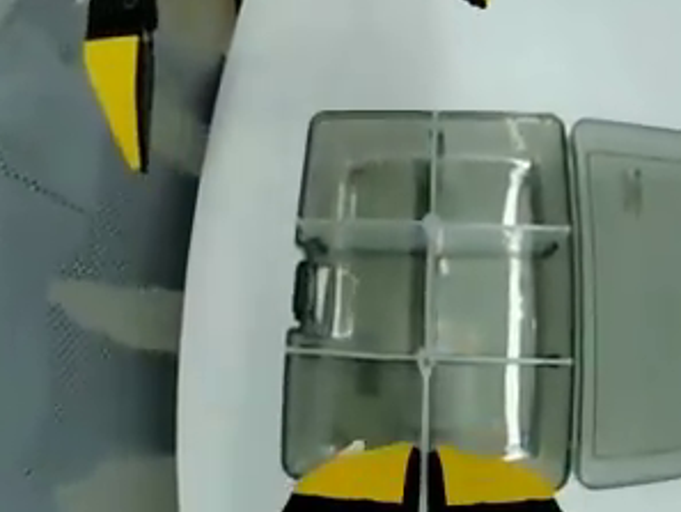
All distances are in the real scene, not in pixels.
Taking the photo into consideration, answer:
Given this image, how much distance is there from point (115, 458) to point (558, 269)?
11.56 inches

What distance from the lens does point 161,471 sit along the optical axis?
0.303 metres

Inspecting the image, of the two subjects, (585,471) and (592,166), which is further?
(592,166)

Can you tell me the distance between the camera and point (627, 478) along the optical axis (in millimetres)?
160

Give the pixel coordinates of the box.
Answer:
(356, 297)

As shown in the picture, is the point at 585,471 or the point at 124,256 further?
the point at 124,256

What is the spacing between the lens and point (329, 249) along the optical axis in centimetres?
24.7

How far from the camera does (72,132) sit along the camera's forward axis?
251mm

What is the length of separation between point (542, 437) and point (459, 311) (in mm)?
74

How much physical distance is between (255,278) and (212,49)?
0.521 feet

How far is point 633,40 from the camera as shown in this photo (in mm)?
236

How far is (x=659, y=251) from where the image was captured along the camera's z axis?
186 millimetres

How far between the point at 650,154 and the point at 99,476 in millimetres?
366

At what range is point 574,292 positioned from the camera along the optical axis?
182 mm

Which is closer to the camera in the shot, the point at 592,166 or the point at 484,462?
the point at 484,462

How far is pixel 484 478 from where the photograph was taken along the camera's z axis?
8.9cm

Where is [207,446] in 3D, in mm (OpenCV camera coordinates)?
(-75, 102, 242)

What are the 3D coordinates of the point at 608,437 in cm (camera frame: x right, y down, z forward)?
(11.0, 7.9, 17.3)

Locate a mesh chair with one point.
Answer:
(12,361)
